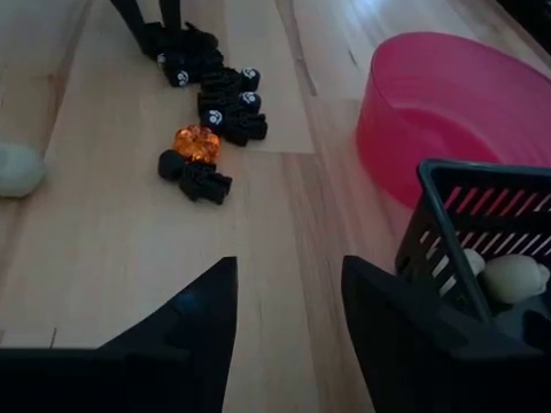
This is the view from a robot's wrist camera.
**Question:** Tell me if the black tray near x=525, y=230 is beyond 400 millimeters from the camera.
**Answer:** nope

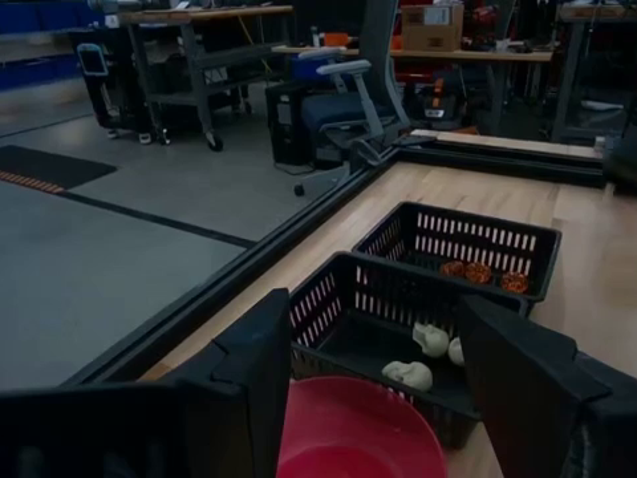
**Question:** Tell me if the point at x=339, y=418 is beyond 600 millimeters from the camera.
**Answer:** nope

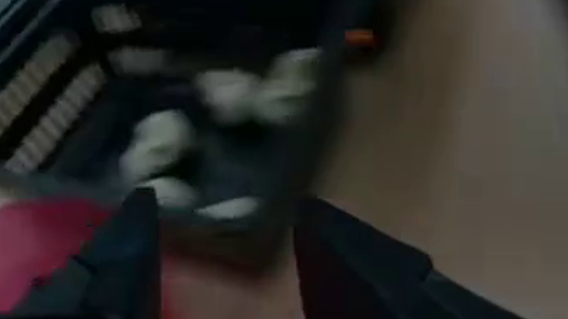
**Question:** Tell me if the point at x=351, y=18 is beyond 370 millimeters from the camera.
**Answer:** nope

